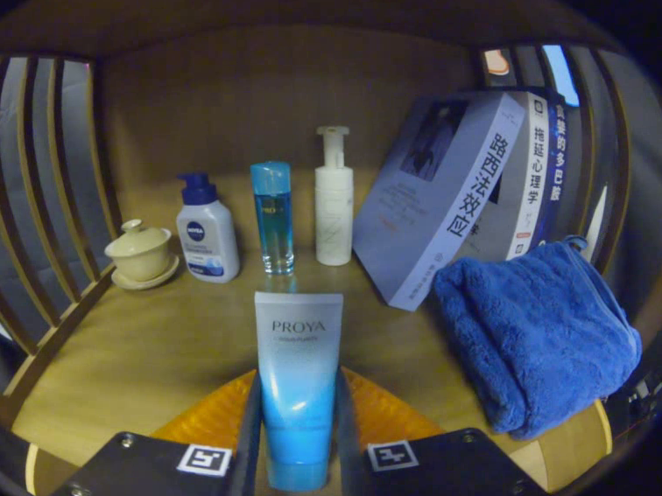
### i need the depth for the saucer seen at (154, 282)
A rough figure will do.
The saucer seen at (154, 282) sits about 29 cm away.

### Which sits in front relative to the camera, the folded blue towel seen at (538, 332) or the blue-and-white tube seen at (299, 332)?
Should be the blue-and-white tube.

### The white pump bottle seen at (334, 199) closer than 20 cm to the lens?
No.

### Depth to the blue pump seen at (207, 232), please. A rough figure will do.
The blue pump seen at (207, 232) sits about 28 cm away.

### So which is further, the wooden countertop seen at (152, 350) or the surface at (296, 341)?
The wooden countertop seen at (152, 350) lies farther out.

